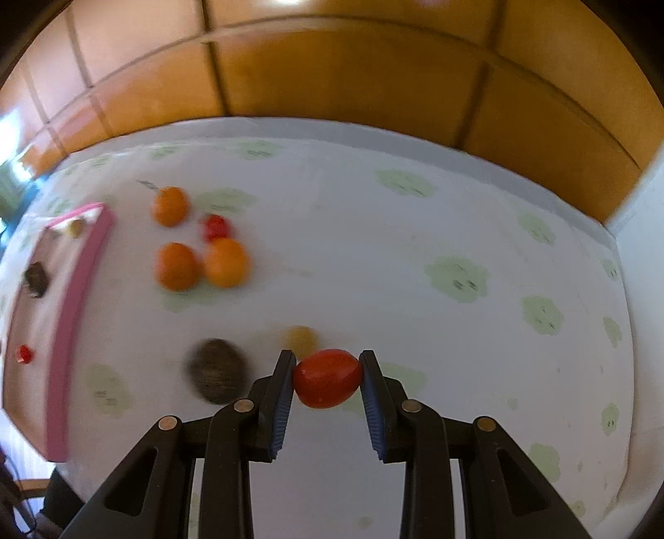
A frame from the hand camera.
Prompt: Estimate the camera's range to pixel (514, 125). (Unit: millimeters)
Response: 228

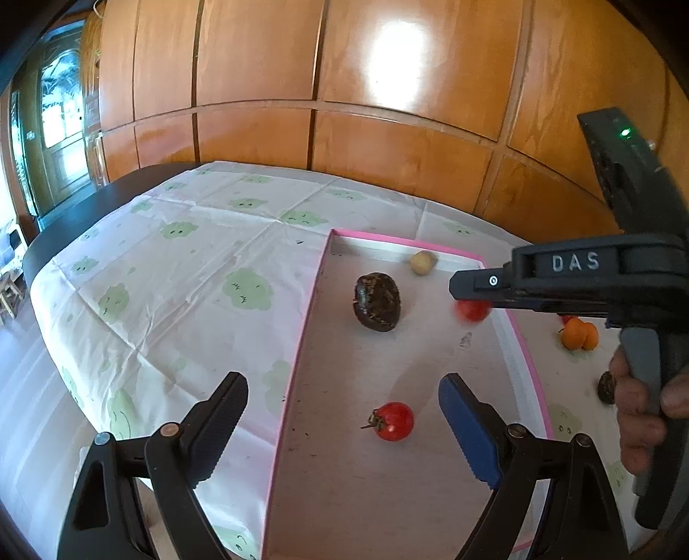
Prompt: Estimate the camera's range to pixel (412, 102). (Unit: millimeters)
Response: 380

